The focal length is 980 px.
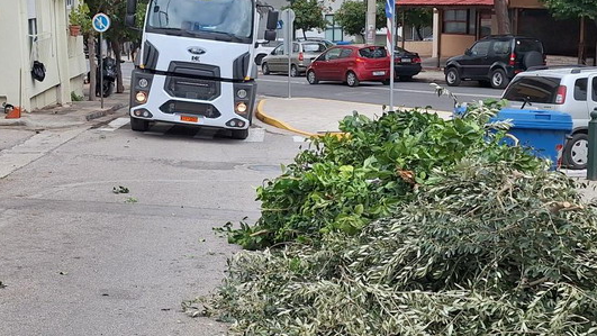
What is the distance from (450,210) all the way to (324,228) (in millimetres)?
1565

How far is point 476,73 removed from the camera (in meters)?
33.8

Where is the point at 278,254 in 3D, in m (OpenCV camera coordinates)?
(-0.18, 0.74, 8.48)

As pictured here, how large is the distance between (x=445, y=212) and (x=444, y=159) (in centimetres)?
181

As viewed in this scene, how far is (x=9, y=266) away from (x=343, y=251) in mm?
3103

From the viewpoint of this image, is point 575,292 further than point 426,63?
No

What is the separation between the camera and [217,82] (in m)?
19.0

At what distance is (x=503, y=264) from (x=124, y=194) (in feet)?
23.4

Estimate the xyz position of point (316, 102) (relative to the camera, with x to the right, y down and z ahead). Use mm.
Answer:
(480, -1847, 27946)

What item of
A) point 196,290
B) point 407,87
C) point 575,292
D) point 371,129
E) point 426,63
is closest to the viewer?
point 575,292

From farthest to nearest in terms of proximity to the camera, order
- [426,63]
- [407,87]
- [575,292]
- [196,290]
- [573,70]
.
1. [426,63]
2. [407,87]
3. [573,70]
4. [196,290]
5. [575,292]

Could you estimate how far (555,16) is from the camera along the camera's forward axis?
3484 centimetres

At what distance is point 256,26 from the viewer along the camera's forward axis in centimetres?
1980

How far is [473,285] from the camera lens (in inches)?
251

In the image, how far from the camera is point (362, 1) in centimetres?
5225

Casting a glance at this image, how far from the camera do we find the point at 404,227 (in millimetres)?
7165

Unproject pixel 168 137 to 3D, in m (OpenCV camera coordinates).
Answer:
(-2.62, -0.61, 19.50)

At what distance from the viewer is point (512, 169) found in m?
7.30

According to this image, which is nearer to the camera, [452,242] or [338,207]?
[452,242]

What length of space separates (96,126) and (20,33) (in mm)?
2883

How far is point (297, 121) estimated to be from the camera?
22.9m

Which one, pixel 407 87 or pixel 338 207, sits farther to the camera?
pixel 407 87

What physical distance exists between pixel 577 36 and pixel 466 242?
34368 millimetres
